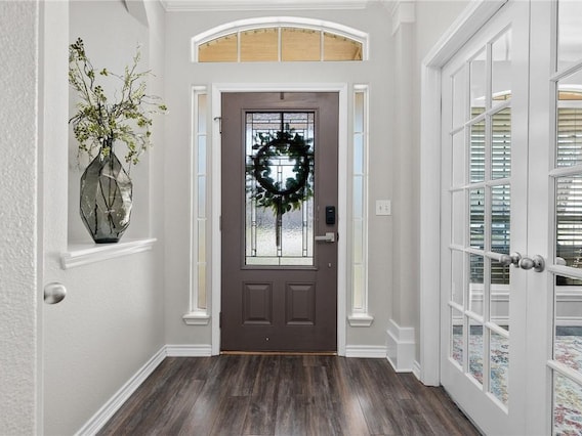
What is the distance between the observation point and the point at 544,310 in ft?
4.80

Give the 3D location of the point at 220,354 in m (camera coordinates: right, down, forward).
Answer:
(-0.52, 1.02, 3.11)

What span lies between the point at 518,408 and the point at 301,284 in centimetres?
173

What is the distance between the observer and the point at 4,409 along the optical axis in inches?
19.8

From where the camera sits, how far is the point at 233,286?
314 centimetres

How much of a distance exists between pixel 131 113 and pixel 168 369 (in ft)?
5.56

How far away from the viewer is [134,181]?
2779 mm

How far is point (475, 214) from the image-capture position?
6.74ft

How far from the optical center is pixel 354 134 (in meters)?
3.09

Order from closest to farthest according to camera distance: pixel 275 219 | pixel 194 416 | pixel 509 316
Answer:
1. pixel 509 316
2. pixel 194 416
3. pixel 275 219

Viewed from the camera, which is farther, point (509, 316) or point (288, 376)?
point (288, 376)

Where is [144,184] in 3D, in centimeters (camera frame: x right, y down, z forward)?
(-97, -22, 278)

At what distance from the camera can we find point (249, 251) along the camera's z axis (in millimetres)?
3157

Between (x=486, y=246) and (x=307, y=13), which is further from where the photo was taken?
(x=307, y=13)

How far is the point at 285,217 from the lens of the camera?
3.13m

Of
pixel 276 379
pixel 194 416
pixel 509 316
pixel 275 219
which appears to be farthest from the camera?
pixel 275 219

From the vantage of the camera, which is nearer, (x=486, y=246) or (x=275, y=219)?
(x=486, y=246)

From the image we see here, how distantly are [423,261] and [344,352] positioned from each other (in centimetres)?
99

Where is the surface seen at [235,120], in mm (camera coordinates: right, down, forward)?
(-417, -732, 3118)

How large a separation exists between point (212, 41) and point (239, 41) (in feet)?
0.67

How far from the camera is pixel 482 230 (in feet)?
6.56

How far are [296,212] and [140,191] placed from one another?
3.63ft

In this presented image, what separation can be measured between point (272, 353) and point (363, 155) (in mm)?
1640
